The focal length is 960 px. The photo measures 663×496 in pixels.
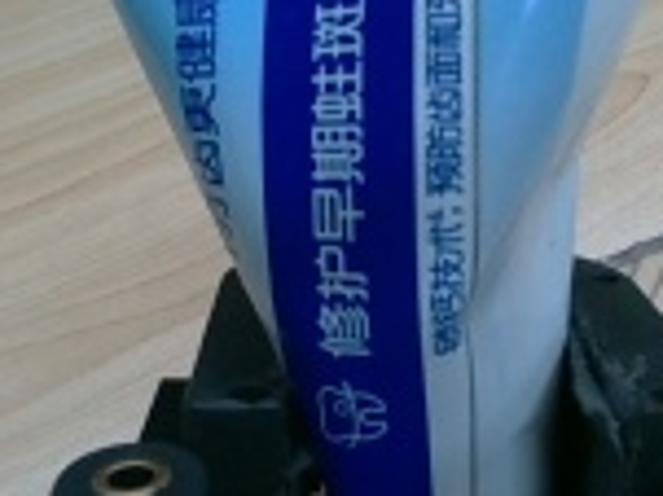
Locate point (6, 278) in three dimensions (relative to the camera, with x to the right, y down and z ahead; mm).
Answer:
(-90, 9, 263)

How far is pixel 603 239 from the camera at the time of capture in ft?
0.892

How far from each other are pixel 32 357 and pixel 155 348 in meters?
0.032

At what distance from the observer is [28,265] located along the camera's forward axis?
0.872ft

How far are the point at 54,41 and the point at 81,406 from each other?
0.135 meters

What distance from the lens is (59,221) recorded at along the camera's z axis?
0.900 feet

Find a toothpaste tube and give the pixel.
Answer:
[392, 81]

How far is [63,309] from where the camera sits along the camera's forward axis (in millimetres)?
258

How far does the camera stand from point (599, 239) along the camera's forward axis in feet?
0.891

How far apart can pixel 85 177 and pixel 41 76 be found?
0.047 m

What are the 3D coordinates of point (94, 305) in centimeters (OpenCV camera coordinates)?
(-6.4, 1.6, 25.8)

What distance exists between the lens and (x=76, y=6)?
32.6 cm

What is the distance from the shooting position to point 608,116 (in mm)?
298

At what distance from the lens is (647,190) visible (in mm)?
282
